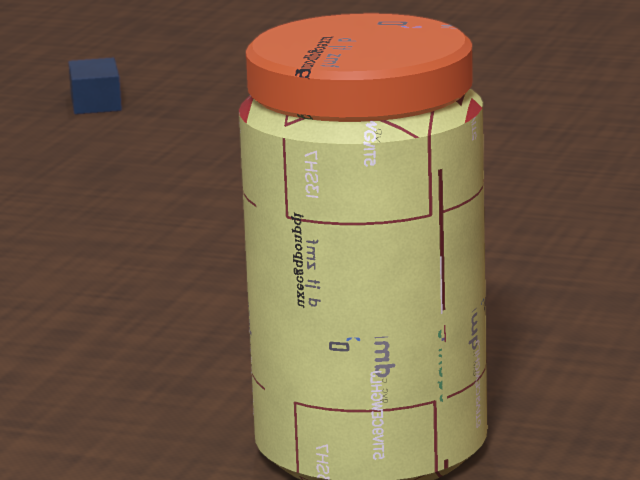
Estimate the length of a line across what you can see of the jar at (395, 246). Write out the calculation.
Actual size ≈ 7.1 cm
Edge pixels: (246, 248), (484, 245)
Apparent size = √((484 - 246)² + (248 - 245)²) = 238 px
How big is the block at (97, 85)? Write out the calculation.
Actual size ≈ 2.2 cm
Edge pixels: (70, 87), (119, 84)
Apparent size = √((119 - 70)² + (87 - 84)²) = 49 px
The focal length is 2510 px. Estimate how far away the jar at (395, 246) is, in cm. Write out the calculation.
Depth = focal length · actual size / apparent size = 2510 · 7.1 / 238 = 74.9 cm
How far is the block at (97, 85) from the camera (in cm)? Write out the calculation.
Depth = focal length · actual size / apparent size = 2510 · 2.2 / 49 = 112.7 cm
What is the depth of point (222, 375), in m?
0.846
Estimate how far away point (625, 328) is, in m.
0.872
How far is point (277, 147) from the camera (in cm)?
72.4
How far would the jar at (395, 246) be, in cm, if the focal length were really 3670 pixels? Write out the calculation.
Depth = focal length · actual size / apparent size = 3670 · 7.1 / 238 = 109.5 cm
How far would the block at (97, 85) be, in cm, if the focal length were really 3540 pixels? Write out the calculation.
Depth = focal length · actual size / apparent size = 3540 · 2.2 / 49 = 158.9 cm
